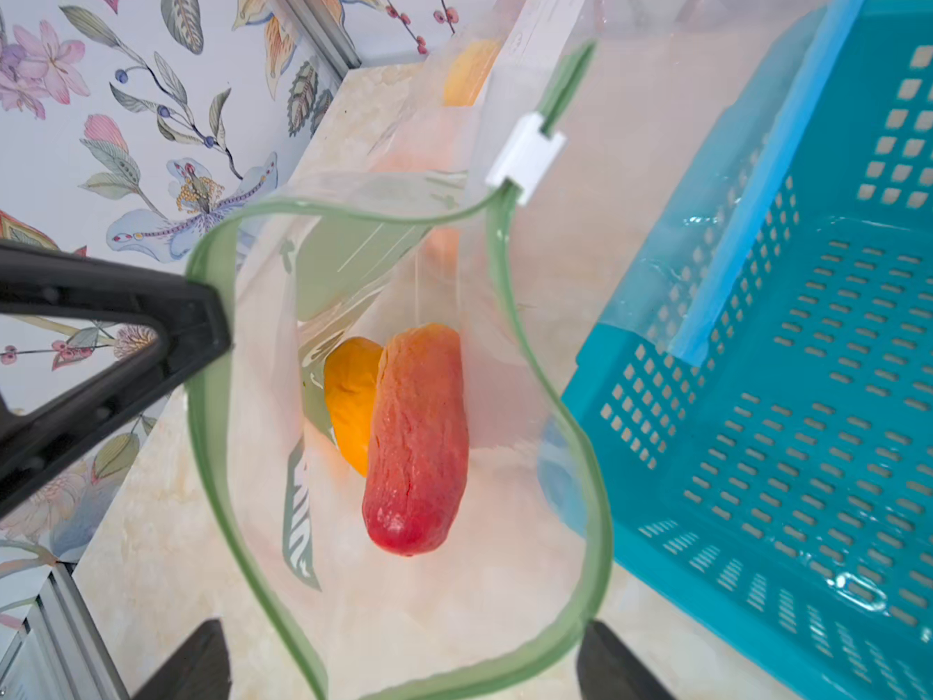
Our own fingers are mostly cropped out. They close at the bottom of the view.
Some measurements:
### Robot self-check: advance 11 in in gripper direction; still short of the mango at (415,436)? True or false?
False

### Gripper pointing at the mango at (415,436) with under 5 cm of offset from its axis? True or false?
True

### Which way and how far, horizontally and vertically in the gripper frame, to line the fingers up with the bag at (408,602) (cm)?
0.3 cm left and 18.8 cm down

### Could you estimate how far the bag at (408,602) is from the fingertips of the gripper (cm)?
25.5 cm

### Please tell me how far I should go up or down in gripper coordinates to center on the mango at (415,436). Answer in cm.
3.0 cm down

